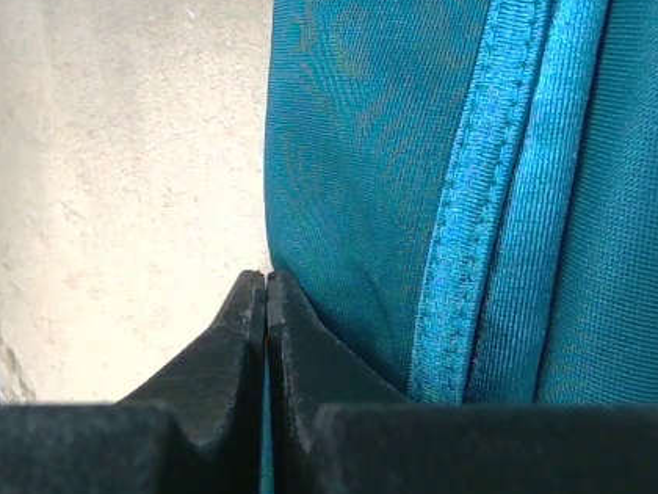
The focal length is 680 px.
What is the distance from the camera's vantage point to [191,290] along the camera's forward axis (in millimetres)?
176

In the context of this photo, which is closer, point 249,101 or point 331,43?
point 331,43

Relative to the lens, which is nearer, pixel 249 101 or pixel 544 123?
pixel 544 123

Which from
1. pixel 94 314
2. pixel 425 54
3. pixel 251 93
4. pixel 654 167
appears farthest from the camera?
pixel 94 314

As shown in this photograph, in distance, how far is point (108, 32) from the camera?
0.628 ft

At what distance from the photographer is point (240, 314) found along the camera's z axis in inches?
4.47

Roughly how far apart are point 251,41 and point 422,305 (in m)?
0.080

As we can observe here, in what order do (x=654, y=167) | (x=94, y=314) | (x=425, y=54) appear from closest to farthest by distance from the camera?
(x=654, y=167), (x=425, y=54), (x=94, y=314)

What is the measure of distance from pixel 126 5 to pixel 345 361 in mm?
137

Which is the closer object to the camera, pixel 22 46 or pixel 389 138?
pixel 389 138

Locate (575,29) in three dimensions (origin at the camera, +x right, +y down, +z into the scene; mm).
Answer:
(34, -30, 95)

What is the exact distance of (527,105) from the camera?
0.099 meters

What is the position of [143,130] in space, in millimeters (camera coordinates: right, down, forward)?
(-52, -32, 184)

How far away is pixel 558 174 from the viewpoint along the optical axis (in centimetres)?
9.7

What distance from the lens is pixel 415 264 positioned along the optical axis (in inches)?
4.56

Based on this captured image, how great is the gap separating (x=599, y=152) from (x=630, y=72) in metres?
0.011

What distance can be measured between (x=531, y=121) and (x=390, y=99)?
0.096 ft

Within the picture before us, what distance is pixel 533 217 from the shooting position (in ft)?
0.324

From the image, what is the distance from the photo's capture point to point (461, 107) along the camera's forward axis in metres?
0.109

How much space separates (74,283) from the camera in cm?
21.5

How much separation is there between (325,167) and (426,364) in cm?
4.4

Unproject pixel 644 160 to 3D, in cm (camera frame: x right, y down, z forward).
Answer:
(4.1, -1.1, 9.2)
